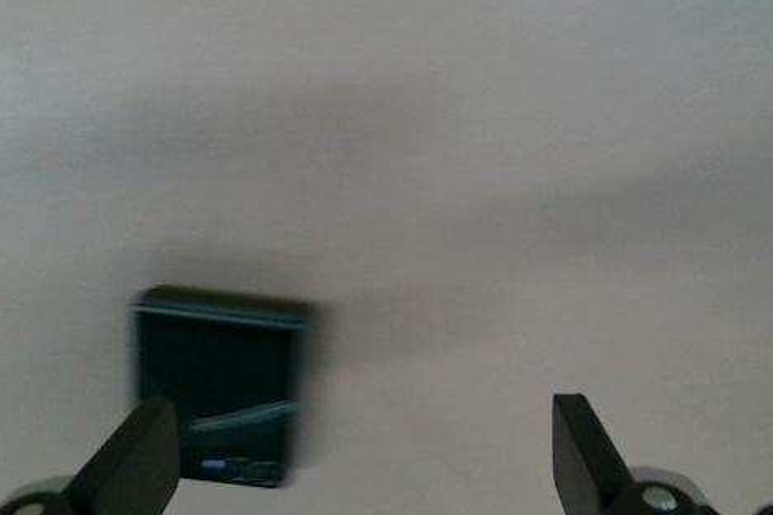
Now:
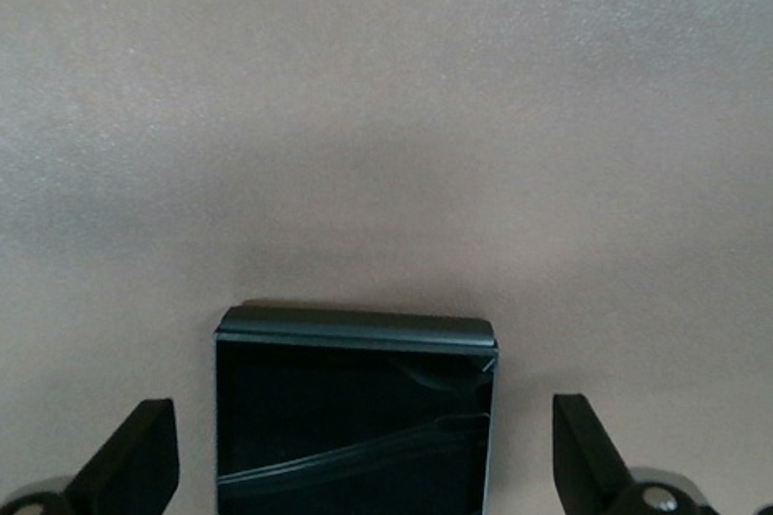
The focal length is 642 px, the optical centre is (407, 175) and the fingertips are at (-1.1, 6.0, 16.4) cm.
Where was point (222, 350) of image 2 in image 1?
[142, 319]
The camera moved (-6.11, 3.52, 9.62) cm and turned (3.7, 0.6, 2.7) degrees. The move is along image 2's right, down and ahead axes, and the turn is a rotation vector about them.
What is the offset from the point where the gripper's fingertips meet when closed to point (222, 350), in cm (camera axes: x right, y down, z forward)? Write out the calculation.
Same point in image 1: (142, 319)
Lens distortion: small
Without the rotation = (142, 319) rotated by (-3.7, -0.6, -2.7) degrees = (138, 377)
Parallax in x = 138 - 222 = -84 px
Pixels from centre = 138 - 407 = -269 px
Depth = (focal length * move right - pixels from centre * move ahead) / parallax = (642 * (-6.11) - (-269) * 9.62) / (-84) = (-3922.62 - (-2587.78)) / (-84) = -1334.84 / (-84) = 15.9 cm
Right of the camera = (x - centre x) * depth / focal length = (222 - 407) * 15.9 / 642 = -4.6 cm
Down from the camera = (y - centre y) * depth / focal length = (350 - 175) * 15.9 / 642 = 4.3 cm
From the fingertips = (right, down, depth) - fingertips = (-4.6, 4.3, 15.9) - (-1.1, 6.0, 16.4) = (-3.5, -1.7, -0.5) cm
Between the fingers? maybe
